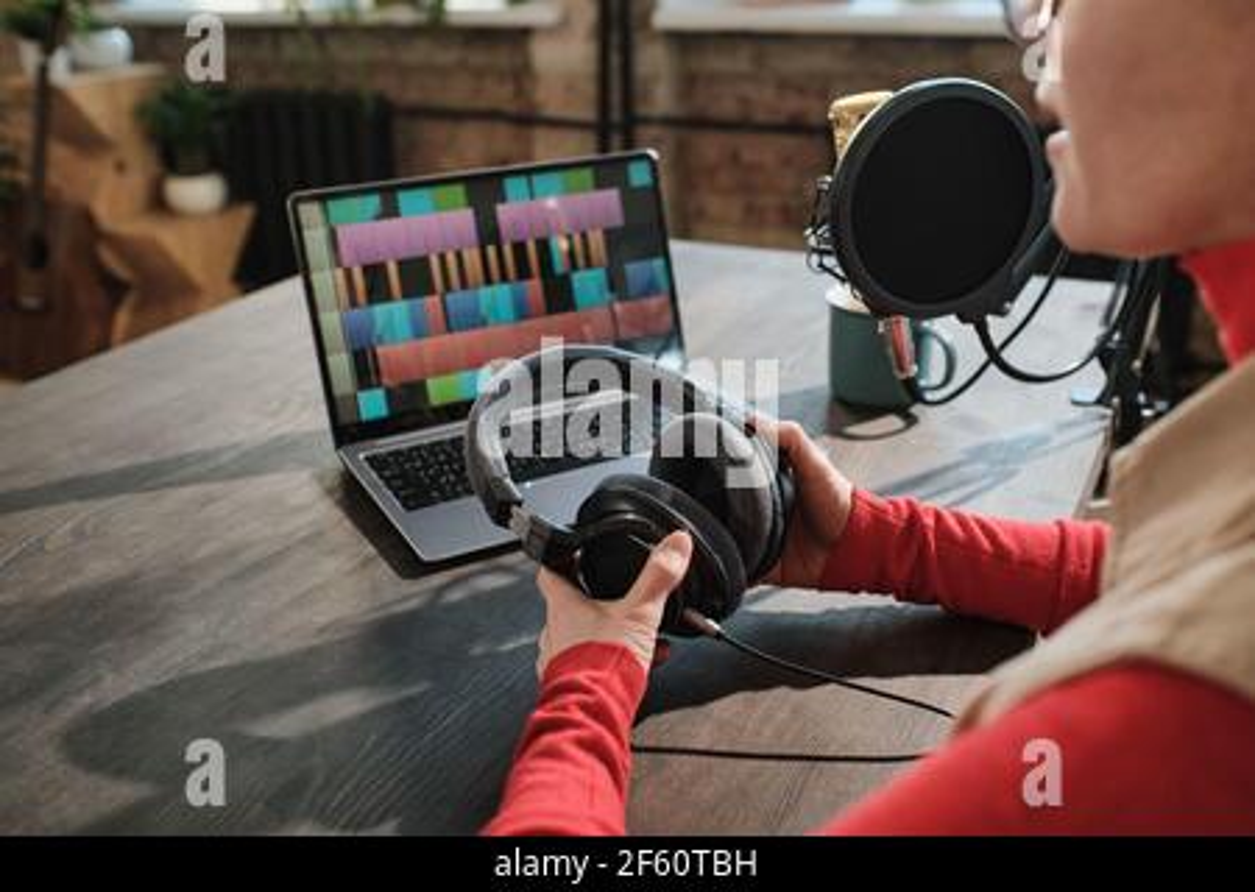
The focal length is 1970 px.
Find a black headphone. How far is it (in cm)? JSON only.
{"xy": [645, 497], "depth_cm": 118.8}
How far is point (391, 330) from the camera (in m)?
1.535
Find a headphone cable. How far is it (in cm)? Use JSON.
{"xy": [804, 670], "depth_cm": 122.2}
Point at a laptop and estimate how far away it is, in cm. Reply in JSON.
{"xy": [478, 313], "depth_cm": 157.0}
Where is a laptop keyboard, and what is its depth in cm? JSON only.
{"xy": [450, 464], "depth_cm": 147.4}
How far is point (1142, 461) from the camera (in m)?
0.981
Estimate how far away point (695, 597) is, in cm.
120.0
